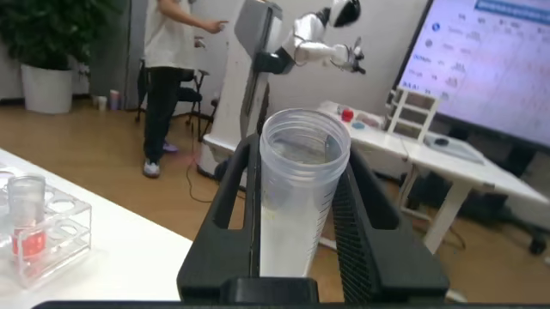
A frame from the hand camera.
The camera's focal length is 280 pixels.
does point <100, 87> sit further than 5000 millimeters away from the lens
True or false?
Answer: False.
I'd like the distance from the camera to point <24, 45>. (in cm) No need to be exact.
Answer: 214 centimeters.
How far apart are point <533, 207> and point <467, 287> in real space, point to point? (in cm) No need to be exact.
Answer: 174 centimeters.
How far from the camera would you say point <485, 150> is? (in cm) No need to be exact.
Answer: 257 centimeters.
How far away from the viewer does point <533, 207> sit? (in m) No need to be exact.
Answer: 2.70 meters.
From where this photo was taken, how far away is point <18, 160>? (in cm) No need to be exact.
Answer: 53 centimeters.
